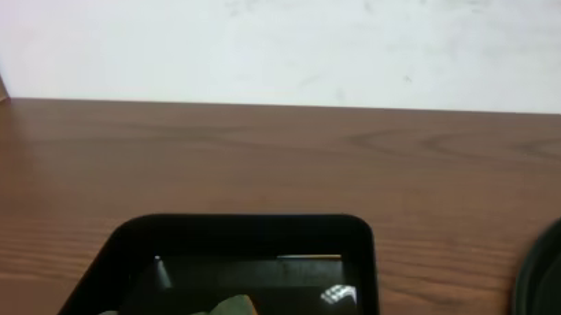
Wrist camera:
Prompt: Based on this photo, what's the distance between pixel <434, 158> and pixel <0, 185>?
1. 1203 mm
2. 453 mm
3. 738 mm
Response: 2

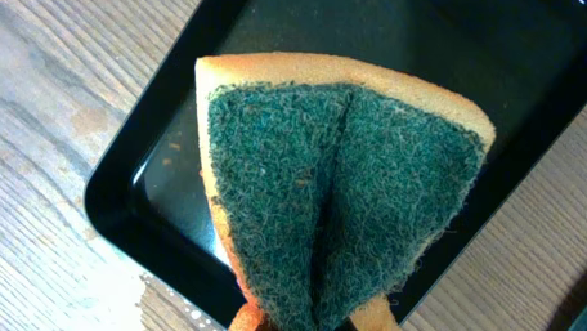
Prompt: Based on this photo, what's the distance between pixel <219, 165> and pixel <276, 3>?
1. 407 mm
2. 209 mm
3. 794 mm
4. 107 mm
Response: 2

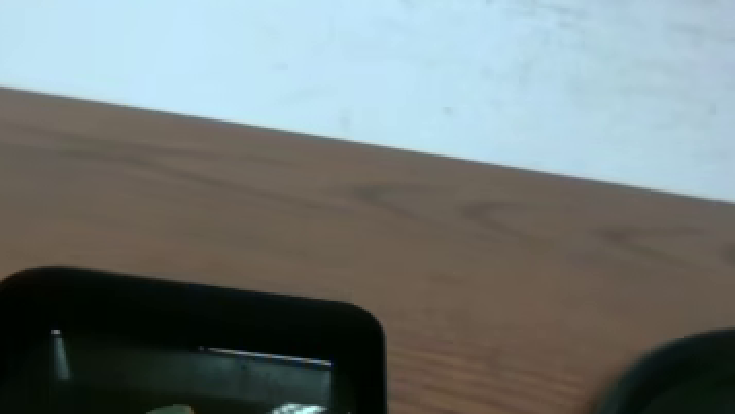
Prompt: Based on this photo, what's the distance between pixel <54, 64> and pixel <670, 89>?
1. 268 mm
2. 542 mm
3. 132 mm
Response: 2

